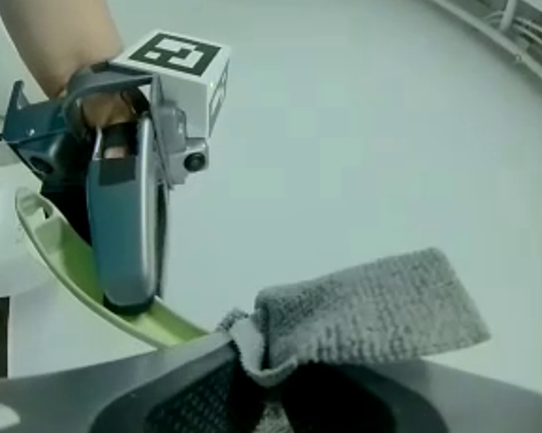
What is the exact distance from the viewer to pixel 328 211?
0.839 meters

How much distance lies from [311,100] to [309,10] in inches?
32.45

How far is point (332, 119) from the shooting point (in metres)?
0.995

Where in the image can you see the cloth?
[356,307]

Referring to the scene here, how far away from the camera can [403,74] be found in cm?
102.7

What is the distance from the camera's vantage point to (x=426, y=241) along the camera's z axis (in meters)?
0.732

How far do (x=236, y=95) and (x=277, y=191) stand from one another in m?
0.548

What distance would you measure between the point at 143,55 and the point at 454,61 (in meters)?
1.351

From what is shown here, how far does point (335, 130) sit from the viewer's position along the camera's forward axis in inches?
38.08

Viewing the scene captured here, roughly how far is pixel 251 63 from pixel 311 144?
0.617 meters

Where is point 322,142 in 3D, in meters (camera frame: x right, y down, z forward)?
(0.180, -0.259, 0.957)

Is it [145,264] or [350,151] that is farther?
[350,151]

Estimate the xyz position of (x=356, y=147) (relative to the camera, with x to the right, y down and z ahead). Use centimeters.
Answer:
(29.0, -23.1, 91.7)

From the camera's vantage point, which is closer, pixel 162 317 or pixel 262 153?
pixel 162 317

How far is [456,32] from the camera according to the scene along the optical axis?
1.088 meters

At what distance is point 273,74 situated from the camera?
118.4 centimetres

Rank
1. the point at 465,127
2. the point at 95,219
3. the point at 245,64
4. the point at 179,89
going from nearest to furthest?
the point at 95,219, the point at 179,89, the point at 465,127, the point at 245,64

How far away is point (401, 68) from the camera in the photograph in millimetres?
1042
